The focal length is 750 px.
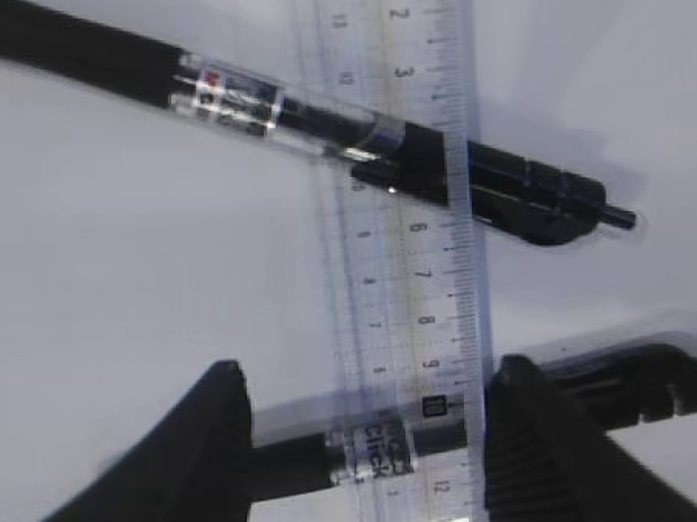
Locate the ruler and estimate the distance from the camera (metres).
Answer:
(401,236), 0.154 metres

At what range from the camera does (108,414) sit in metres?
0.169

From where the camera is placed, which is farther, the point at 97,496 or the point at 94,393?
the point at 94,393

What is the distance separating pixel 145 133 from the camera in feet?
0.485

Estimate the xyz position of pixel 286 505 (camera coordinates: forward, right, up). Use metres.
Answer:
(0.180, -0.014, -0.057)

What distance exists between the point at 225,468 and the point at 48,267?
0.076 metres

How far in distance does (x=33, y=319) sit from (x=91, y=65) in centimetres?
5.7

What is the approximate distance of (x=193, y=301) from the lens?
16.1 centimetres

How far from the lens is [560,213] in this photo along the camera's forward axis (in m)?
0.148

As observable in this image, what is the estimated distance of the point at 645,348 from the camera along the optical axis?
6.60 inches

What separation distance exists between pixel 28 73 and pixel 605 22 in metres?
0.110

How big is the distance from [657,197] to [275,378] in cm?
9.0

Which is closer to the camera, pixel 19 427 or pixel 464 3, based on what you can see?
pixel 464 3

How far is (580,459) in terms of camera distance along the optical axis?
0.283 ft

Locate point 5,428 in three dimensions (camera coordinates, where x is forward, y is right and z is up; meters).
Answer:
(0.170, -0.074, -0.036)

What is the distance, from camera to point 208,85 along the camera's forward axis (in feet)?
0.447

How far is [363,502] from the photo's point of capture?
0.586 feet

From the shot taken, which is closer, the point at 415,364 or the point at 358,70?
the point at 358,70
